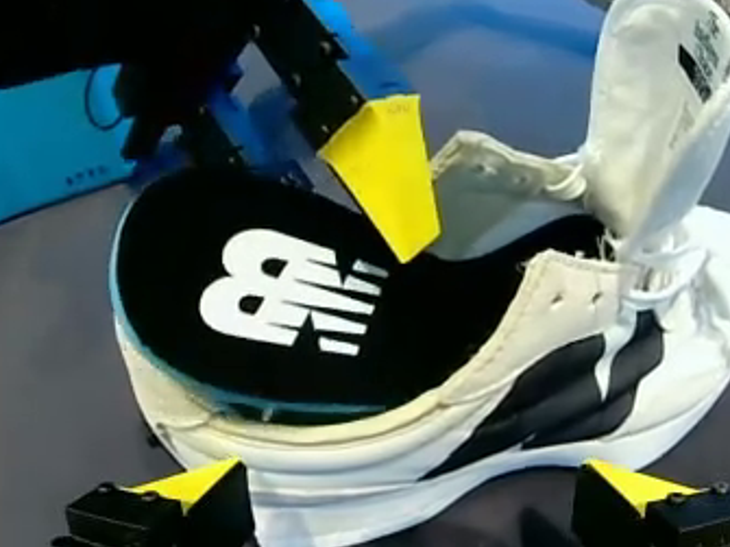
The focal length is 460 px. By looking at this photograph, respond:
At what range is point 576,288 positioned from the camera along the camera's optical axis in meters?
0.10

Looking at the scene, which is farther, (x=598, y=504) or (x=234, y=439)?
(x=234, y=439)

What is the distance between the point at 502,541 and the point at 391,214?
0.14 meters

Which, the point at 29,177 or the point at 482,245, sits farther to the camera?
the point at 29,177

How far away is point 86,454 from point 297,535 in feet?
0.44

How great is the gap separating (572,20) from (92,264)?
68.7 centimetres

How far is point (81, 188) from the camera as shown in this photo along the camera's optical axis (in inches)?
14.72

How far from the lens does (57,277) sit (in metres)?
0.30

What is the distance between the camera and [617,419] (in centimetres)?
13.1

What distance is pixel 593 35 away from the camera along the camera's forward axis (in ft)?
1.70

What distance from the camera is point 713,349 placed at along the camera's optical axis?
0.14 metres

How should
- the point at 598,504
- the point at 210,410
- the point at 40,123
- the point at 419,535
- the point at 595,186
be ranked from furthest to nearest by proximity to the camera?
the point at 40,123, the point at 419,535, the point at 595,186, the point at 210,410, the point at 598,504

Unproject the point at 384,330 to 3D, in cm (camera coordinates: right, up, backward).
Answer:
(0.5, -1.5, -12.1)

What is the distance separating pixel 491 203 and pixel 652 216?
5.8 cm

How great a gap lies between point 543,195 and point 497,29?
0.51m

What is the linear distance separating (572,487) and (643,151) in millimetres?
137

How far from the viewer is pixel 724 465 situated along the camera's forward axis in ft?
0.50

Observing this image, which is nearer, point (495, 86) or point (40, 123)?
point (40, 123)

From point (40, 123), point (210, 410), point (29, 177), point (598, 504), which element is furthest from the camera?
point (29, 177)

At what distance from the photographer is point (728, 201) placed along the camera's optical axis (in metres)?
0.27

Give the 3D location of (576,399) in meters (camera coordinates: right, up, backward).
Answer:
(0.061, -0.037, -0.121)

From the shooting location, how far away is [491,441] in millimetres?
120

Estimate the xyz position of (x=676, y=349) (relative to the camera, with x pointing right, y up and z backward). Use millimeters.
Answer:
(109, -26, -134)
